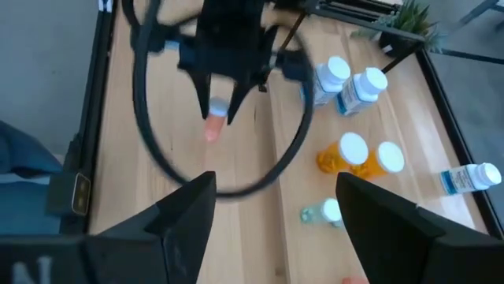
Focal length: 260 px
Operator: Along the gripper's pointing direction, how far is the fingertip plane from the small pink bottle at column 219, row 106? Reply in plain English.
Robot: Ignoring sideways offset, the small pink bottle at column 219, row 106 is ahead of the fingertips along the tool axis by 8.1 in.
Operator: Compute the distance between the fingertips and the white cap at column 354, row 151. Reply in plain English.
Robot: The straight-line distance between the gripper tips and the white cap at column 354, row 151 is 10.5 in.
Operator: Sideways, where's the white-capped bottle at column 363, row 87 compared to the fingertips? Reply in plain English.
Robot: Relative to the jaws, the side-to-side position of the white-capped bottle at column 363, row 87 is 6.5 in to the right.
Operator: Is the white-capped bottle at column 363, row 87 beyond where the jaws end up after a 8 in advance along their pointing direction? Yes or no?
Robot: Yes
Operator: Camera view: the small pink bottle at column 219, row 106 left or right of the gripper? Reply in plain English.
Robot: The small pink bottle at column 219, row 106 is positioned to the gripper's left.
